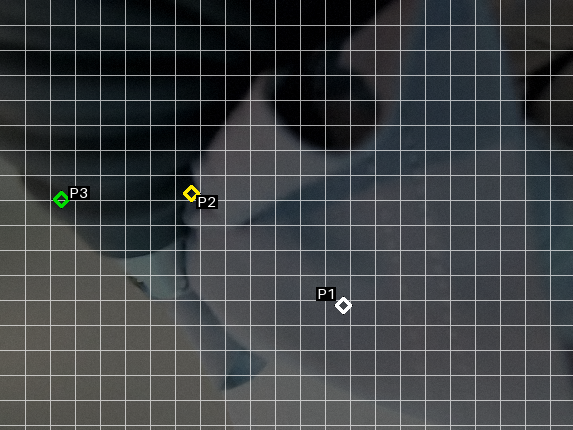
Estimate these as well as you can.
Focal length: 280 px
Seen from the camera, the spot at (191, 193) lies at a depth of 8.1 cm.
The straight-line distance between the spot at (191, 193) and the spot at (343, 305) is 5.8 cm.
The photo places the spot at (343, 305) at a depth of 9.0 cm.
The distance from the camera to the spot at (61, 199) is 7.6 cm.
